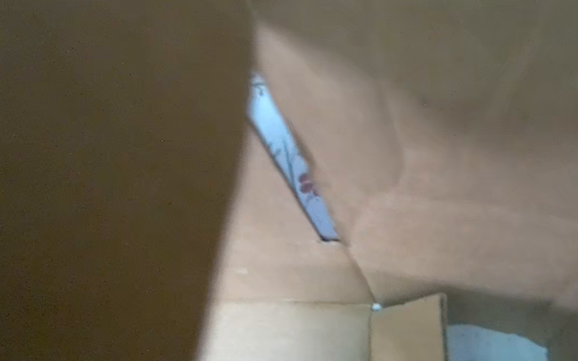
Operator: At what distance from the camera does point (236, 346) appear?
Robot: 14.6 centimetres
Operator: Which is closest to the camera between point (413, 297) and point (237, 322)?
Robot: point (413, 297)
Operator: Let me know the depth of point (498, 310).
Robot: 10.1 centimetres
